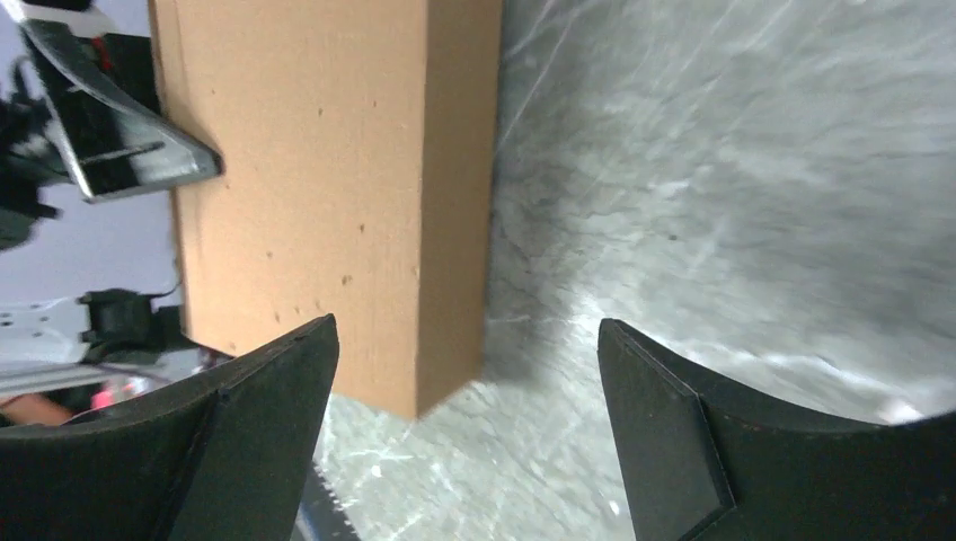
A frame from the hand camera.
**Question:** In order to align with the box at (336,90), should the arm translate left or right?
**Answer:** left

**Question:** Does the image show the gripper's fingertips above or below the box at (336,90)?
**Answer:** below

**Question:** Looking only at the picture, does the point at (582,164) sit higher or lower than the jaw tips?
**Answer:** higher

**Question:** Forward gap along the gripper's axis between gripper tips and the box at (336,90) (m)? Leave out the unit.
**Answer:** 0.136

